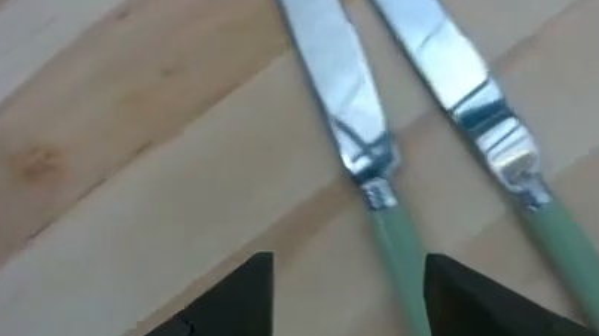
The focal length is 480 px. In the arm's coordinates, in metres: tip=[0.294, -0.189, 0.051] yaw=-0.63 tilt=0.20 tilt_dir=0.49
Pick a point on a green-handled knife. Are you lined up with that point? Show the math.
Green-handled knife: at (443, 55)
Where the gripper would land: (322, 217)
Error right in the image ≈ 0.039 m
Error up in the image ≈ 0.054 m
Image right, in the arm's axes = (cos(yaw), sin(yaw)) = (cos(-0.63), sin(-0.63)) = (0.808, -0.589)
Image up, in the arm's axes = (-sin(yaw), cos(yaw)) = (0.589, 0.808)
Move = error right × image right + error up × image up = 0.039 × (0.808, -0.589) + 0.054 × (0.589, 0.808) = (0.063, 0.021) m
Target = tip + move = (0.294, -0.189) + (0.063, 0.021) = (0.357, -0.168) m
Distance to move = √(0.063² + 0.021²) = 0.066 m
Lined up (within 0.02 m)? 0.066 ≥ 0.02, so no
